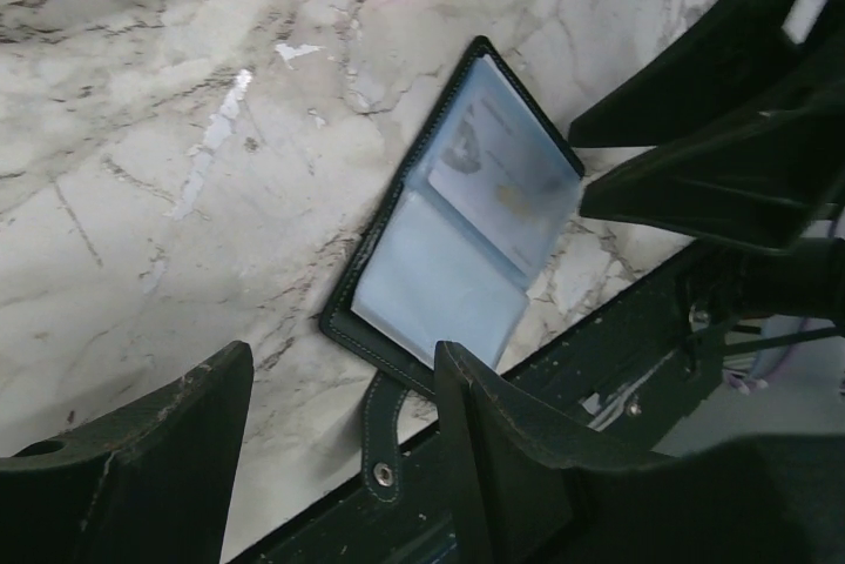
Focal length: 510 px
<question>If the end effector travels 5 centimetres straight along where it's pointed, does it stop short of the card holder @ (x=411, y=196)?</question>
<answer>yes</answer>
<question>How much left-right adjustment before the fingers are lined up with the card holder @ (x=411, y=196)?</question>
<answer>2.6 centimetres to the right, more or less.</answer>
